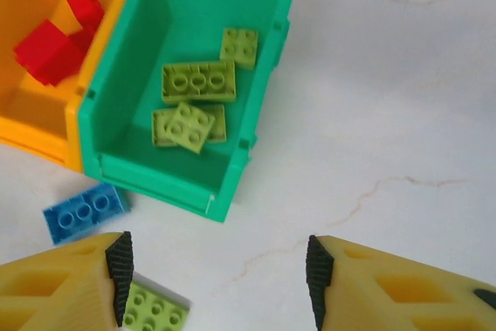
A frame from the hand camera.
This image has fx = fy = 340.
If a scanner swept across the photo starting from its left edge, which would it reach first, the blue brick at pixel (72, 218) or the lime green brick at pixel (208, 81)?
Answer: The blue brick.
With y measured upward from the image's bottom edge, which of the lime green brick at pixel (208, 81) or the blue brick at pixel (72, 218) comes first when sorting by y descending?
Answer: The lime green brick.
If the photo were cut along a vertical line running between the lime green brick at pixel (208, 81) and the blue brick at pixel (72, 218), which piece would hold the lime green brick at pixel (208, 81), the left or right one?
Answer: Right.
